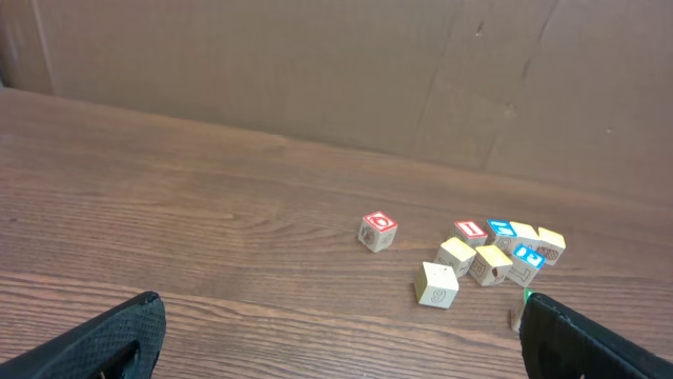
I'd like to know the width of the plain whitish cube at [491, 264].
approx. 3.9 cm
what is distance of the pale cube at [527, 259] to the camera
approx. 37.3 cm
Figure out the length of the pale cube at [527, 259].
approx. 3.9 cm
Estimate the whitish block at [435, 283]'s real width, not how big it looks in the image.
approx. 3.9 cm
Give me the depth of the whitish block at [435, 283].
approx. 31.4 cm
